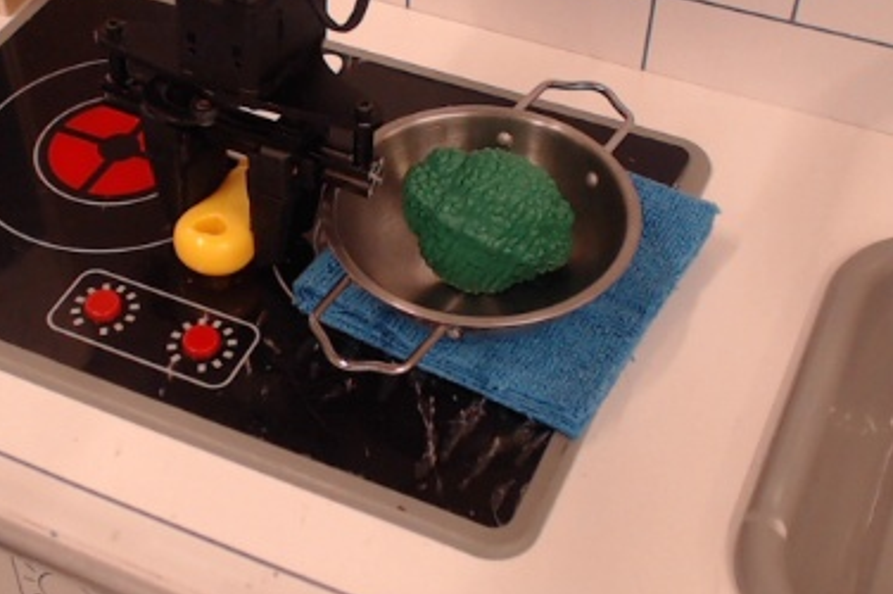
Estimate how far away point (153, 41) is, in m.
0.464
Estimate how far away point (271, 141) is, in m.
0.454
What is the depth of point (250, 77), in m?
0.438
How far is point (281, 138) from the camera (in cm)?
44.9
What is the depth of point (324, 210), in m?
0.486
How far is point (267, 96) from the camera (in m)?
0.441
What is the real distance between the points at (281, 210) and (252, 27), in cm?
6.3
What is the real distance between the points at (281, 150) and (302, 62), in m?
0.030
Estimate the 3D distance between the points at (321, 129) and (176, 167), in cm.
5.5
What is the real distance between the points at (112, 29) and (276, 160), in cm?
7.3
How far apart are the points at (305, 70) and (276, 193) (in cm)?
4.0
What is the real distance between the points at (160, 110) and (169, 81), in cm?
1.1
